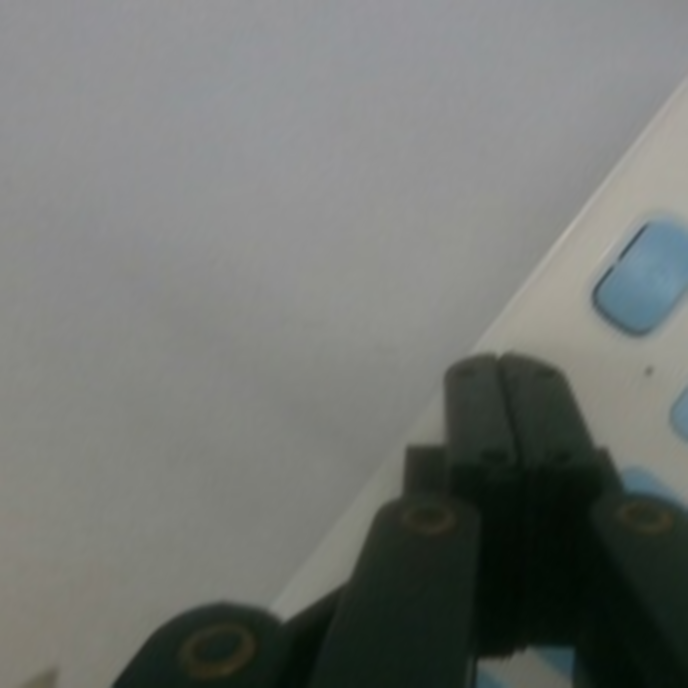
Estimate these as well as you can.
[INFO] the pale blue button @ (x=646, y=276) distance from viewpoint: 0.109 m
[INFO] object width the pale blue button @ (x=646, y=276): 0.012 m
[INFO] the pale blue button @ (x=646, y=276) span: 0.019 m
